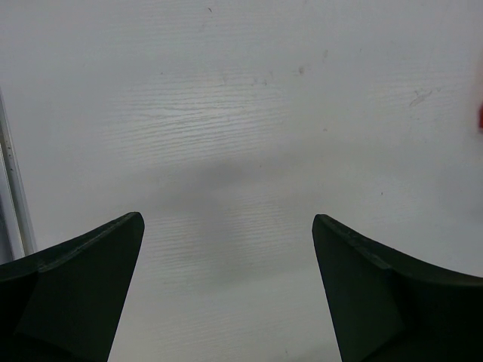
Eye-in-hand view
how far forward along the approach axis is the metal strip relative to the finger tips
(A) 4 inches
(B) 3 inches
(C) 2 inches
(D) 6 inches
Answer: (B) 3 inches
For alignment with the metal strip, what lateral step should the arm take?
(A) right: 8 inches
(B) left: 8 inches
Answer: (B) left: 8 inches
